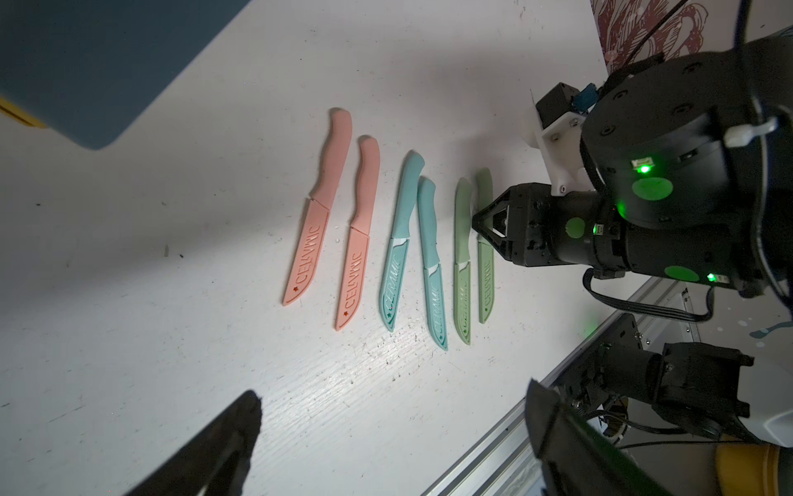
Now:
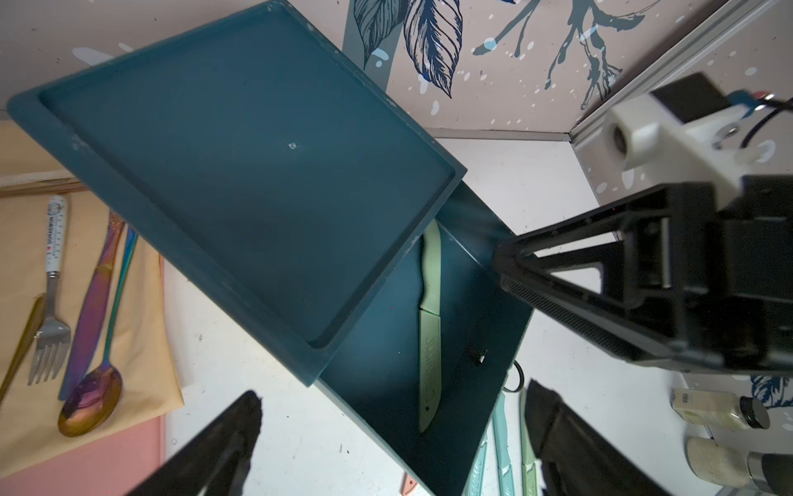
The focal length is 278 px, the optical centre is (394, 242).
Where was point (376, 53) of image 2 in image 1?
out of view
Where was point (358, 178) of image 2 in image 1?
out of view
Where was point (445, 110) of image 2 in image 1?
out of view
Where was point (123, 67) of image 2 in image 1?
out of view
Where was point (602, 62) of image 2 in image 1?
out of view
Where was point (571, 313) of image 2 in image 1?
moved
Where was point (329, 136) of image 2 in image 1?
out of view
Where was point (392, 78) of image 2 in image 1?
out of view
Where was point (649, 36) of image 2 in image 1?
out of view
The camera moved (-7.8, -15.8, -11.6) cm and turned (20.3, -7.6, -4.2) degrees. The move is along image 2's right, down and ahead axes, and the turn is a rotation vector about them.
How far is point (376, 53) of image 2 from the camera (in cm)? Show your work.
In image 1: out of view, so can't triangulate
Estimated depth ~ 43.5 cm
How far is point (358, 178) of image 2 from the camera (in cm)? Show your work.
In image 1: out of view, so can't triangulate
Estimated depth ~ 19.5 cm
